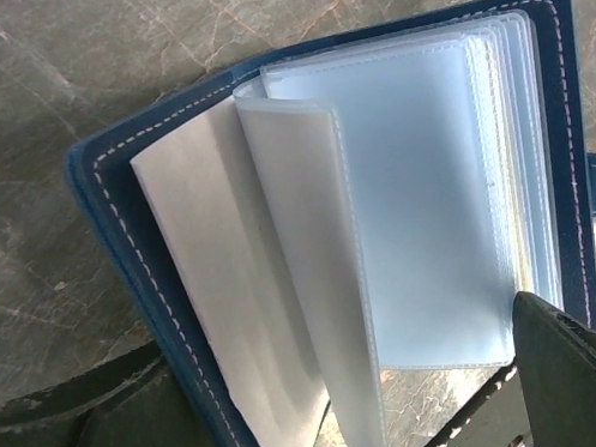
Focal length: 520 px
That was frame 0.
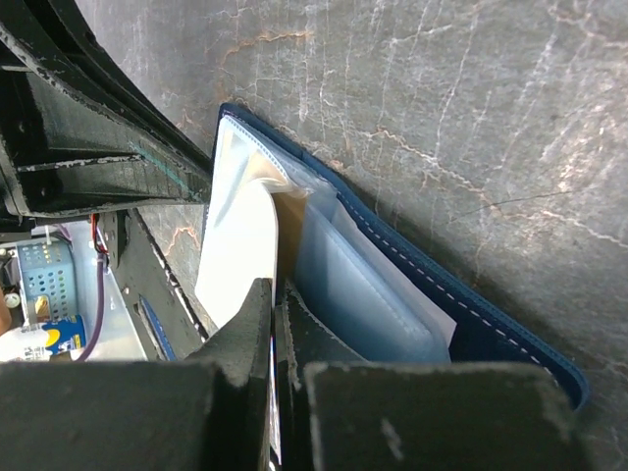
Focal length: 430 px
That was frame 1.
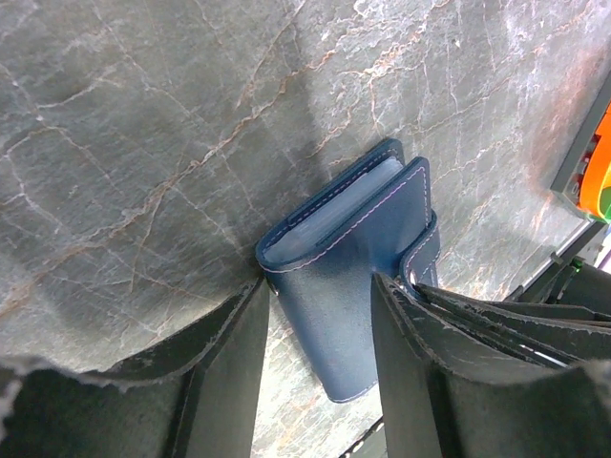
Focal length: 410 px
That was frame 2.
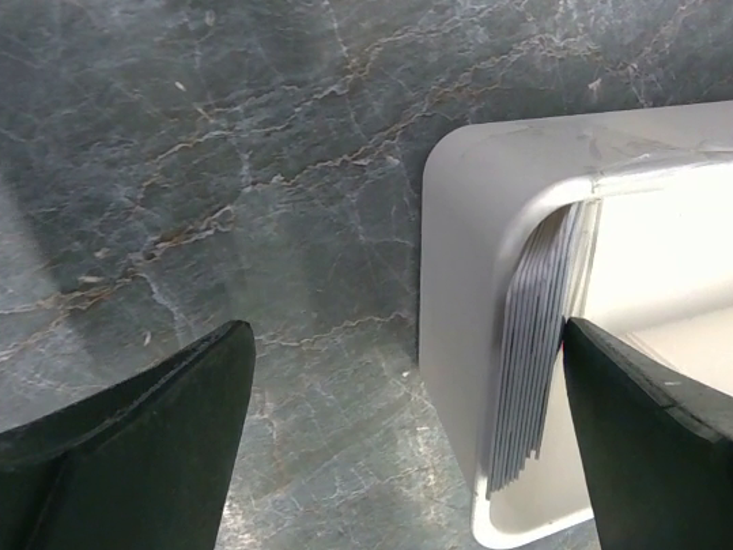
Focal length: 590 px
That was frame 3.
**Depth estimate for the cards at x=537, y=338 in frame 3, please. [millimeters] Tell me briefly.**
126 mm or so.

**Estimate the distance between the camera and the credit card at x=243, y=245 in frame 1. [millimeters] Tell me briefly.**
164 mm, roughly.

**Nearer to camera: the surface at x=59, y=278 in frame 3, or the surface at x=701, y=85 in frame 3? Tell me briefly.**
That would be the surface at x=59, y=278 in frame 3.

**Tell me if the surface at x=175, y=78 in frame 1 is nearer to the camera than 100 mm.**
No

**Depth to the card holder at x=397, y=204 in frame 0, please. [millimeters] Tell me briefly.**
Somewhere near 128 mm.

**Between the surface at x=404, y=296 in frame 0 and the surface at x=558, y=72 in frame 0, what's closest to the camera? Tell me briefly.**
The surface at x=558, y=72 in frame 0 is the nearer one.

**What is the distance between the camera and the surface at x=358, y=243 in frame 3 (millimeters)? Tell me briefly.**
It's roughly 163 mm from the lens.

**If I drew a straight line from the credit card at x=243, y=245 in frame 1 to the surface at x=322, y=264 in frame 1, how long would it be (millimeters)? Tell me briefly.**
Around 47 mm, point to point.

